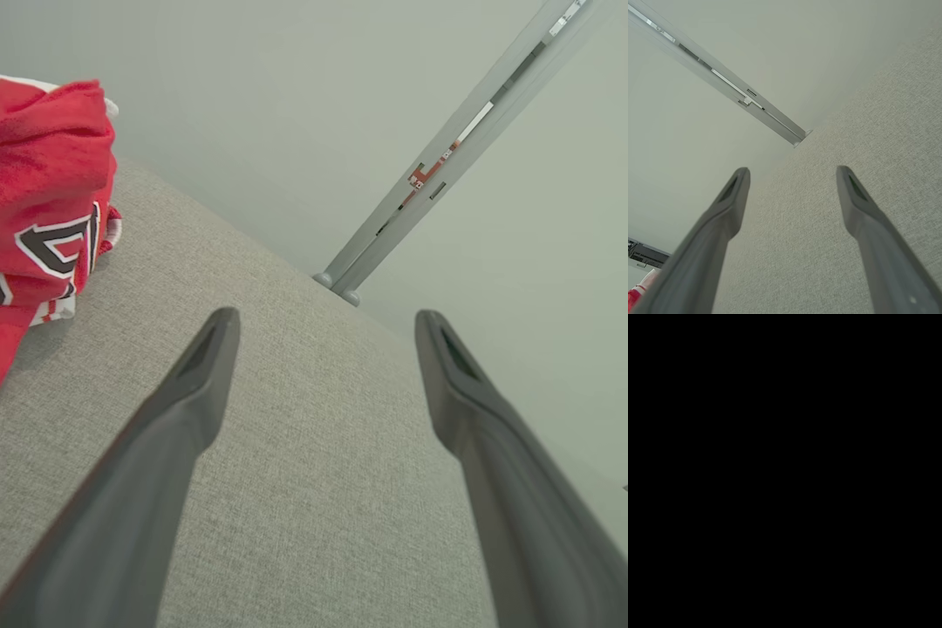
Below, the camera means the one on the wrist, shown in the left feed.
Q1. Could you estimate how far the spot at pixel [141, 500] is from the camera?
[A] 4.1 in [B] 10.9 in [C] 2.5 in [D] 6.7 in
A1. C

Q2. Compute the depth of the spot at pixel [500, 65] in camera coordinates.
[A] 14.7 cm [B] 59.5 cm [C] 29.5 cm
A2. B

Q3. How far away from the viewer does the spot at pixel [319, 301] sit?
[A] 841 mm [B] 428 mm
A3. B

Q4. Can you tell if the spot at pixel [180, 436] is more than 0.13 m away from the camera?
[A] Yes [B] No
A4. B

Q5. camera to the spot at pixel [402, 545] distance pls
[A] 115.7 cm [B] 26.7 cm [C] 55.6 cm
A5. B

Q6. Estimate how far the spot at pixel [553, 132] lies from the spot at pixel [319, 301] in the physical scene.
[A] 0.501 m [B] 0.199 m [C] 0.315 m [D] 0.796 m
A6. A

